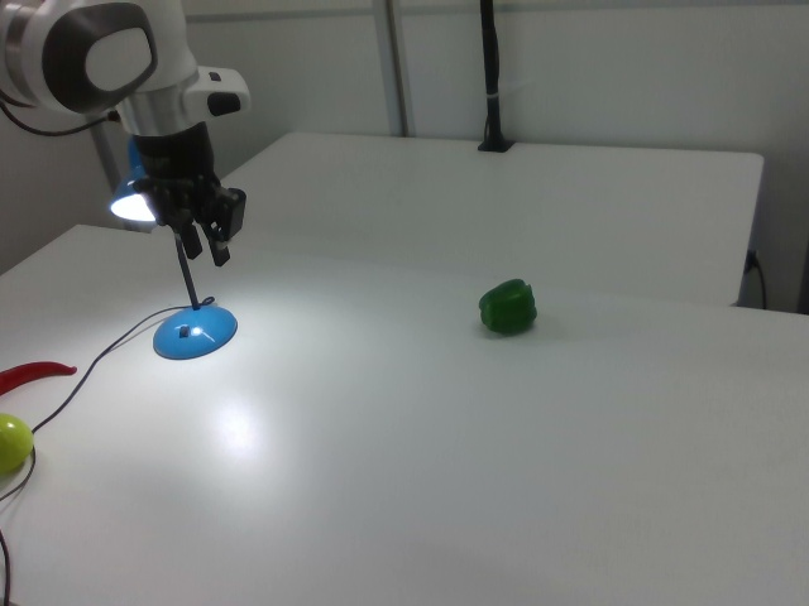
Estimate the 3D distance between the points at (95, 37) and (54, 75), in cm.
4.5
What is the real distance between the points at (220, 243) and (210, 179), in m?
0.081
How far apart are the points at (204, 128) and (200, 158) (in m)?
0.032
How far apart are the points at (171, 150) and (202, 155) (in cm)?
3.5
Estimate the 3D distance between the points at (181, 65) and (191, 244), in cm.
23.1
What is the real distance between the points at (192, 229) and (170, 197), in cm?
6.5
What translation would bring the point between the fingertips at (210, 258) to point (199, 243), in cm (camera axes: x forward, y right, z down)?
0.4, -1.4, -1.8
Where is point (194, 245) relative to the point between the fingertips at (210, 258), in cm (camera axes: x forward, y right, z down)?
-0.4, -1.8, -1.5
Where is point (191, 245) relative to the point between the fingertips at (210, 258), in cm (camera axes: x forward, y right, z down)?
-0.8, -2.0, -1.4
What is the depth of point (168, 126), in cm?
75.5
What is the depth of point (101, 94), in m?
0.654
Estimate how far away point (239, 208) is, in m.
0.839
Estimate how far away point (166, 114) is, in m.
0.746
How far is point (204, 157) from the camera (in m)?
0.803
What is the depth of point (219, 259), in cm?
88.6
